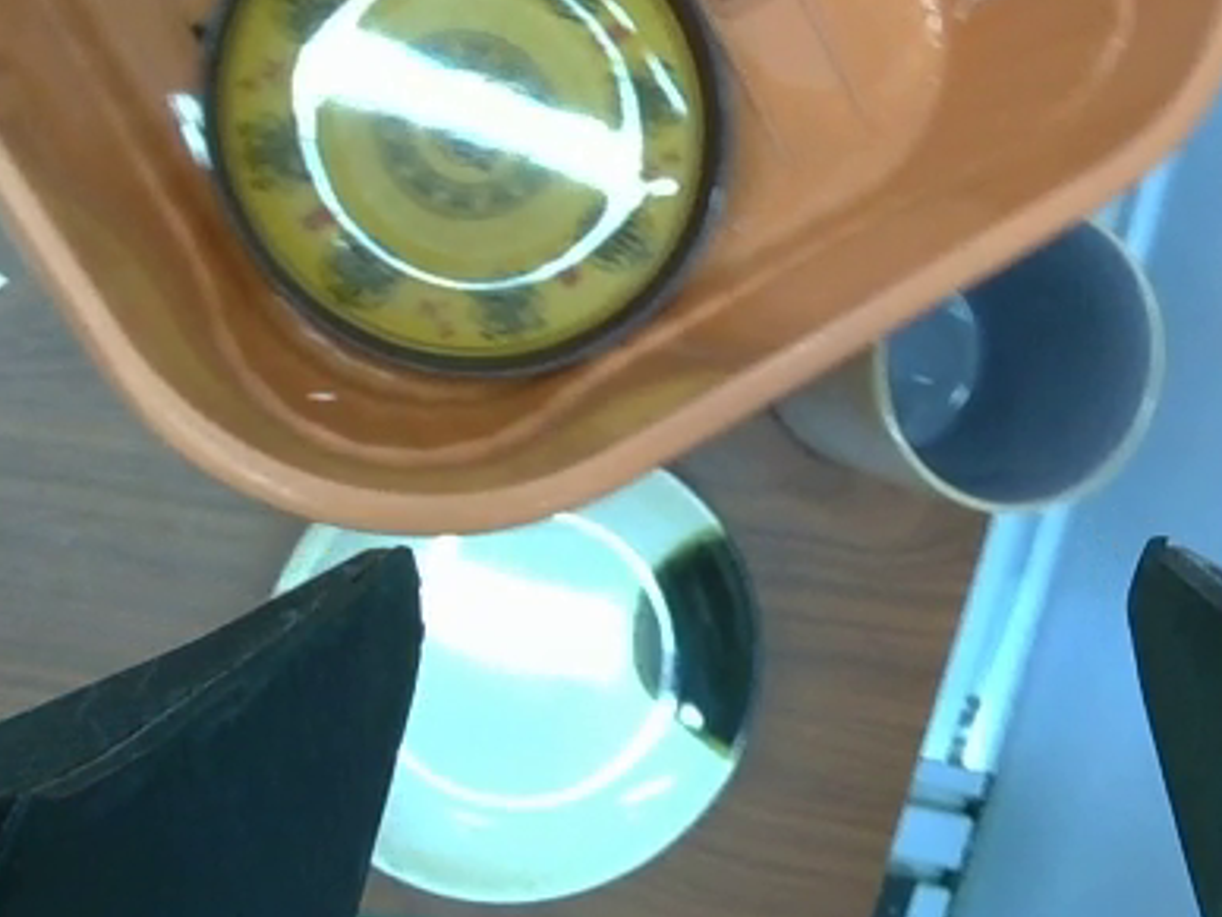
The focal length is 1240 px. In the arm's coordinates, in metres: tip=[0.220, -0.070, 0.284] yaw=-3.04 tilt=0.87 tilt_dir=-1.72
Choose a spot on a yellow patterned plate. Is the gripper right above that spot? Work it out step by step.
Yellow patterned plate: at (467, 137)
Spot straight below the gripper: (628, 482)
Offset right in the image ≈ -0.027 m
Offset up in the image ≈ 0.092 m
Image right, in the arm's axes = (cos(yaw), sin(yaw)) = (cos(-3.04), sin(-3.04)) = (-0.995, -0.101)
Image up, in the arm's axes = (-sin(yaw), cos(yaw)) = (0.101, -0.995)
Move = offset right × image right + offset up × image up = -0.027 × (-0.995, -0.101) + 0.092 × (0.101, -0.995) = (0.036, -0.089) m
New position = tip + move = (0.220, -0.070) + (0.036, -0.089) = (0.256, -0.159) m
Distance to move = √(0.036² + (-0.089)²) = 0.096 m
Lined up (within 0.02 m)? 0.096 ≥ 0.02, so no
